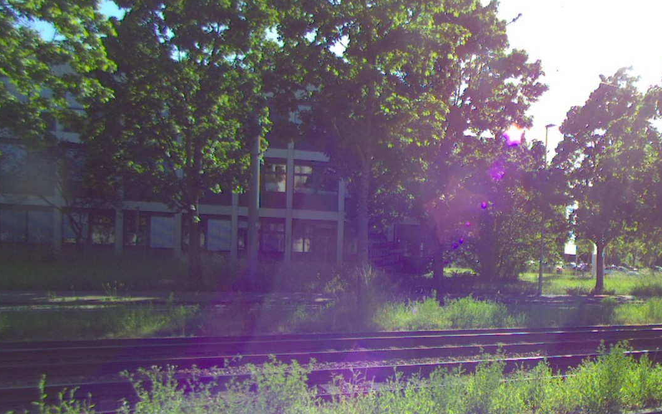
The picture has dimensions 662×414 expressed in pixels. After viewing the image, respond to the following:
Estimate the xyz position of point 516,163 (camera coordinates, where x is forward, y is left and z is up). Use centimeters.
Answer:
(3174, -981, 228)

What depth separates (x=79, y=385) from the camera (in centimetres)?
768

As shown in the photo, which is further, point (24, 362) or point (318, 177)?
point (318, 177)

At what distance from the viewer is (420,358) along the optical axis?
10.1 metres

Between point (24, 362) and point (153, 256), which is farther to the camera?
point (153, 256)

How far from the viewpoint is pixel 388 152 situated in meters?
27.3

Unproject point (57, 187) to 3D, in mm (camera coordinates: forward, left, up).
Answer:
(37830, 15048, 867)

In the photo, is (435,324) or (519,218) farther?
(519,218)

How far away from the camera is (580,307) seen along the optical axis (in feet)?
54.3

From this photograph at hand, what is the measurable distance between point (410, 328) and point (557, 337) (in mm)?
3454

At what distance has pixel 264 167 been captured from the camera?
145 feet

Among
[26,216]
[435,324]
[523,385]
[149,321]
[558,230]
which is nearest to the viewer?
[523,385]

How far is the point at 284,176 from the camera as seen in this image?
44032mm

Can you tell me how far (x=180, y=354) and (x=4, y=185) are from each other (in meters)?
32.8

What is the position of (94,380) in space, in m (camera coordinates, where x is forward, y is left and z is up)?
(7.69, 2.77, -1.99)

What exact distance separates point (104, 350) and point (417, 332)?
5.83 m

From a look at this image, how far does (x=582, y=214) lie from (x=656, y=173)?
15.7 m

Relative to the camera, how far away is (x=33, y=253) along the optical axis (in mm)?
35262

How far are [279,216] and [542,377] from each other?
38026 mm

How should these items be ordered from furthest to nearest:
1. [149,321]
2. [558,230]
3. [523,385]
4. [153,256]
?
1. [153,256]
2. [558,230]
3. [149,321]
4. [523,385]

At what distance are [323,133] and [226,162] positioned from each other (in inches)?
386

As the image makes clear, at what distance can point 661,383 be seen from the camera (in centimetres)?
648

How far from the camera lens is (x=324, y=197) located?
44.4 m
